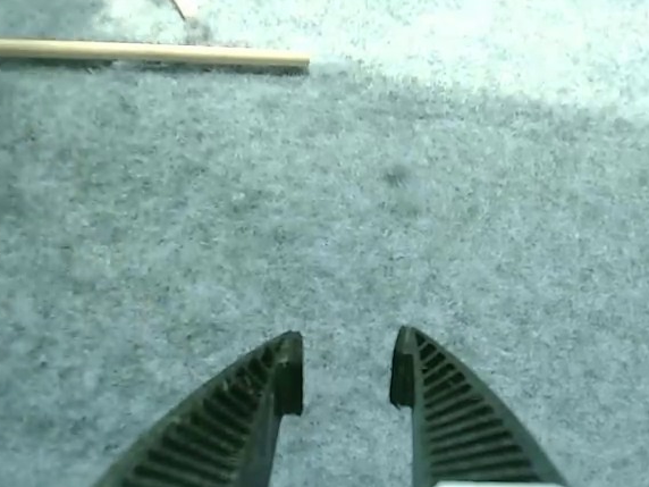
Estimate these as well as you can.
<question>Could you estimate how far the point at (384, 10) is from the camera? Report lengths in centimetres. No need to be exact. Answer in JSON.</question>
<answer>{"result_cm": 22}</answer>
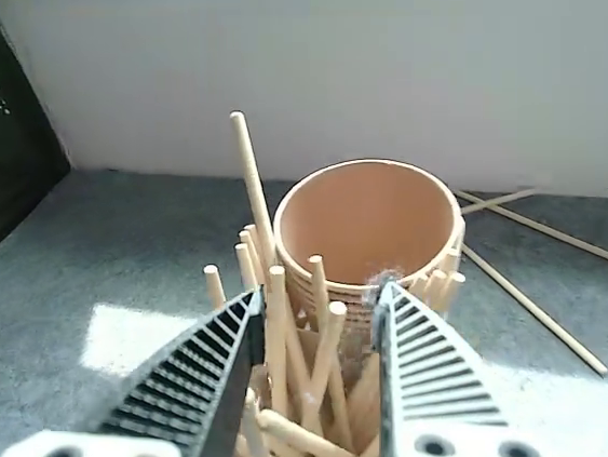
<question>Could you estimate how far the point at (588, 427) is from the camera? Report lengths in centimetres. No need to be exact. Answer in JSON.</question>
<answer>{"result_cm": 30}</answer>
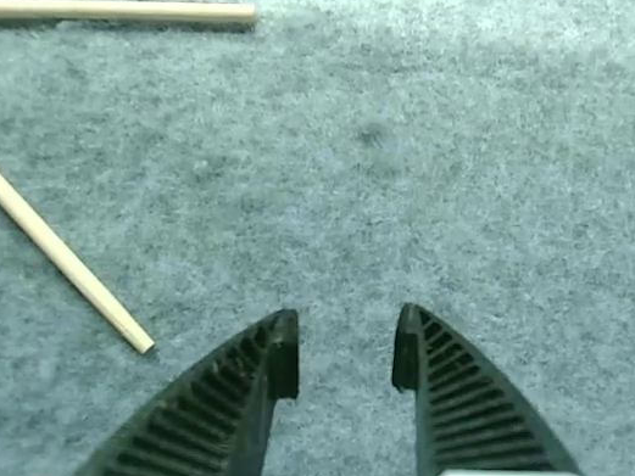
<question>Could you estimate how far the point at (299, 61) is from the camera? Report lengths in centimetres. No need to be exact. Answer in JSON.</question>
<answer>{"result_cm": 19}</answer>
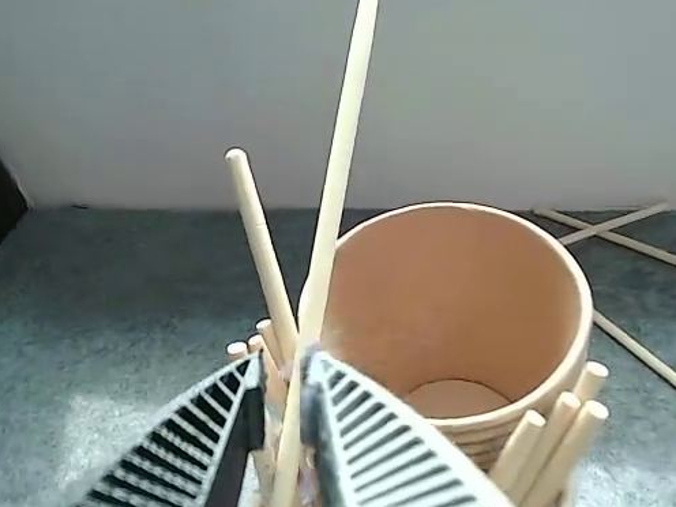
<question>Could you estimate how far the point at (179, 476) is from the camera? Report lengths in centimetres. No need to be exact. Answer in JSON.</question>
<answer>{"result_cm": 9}</answer>
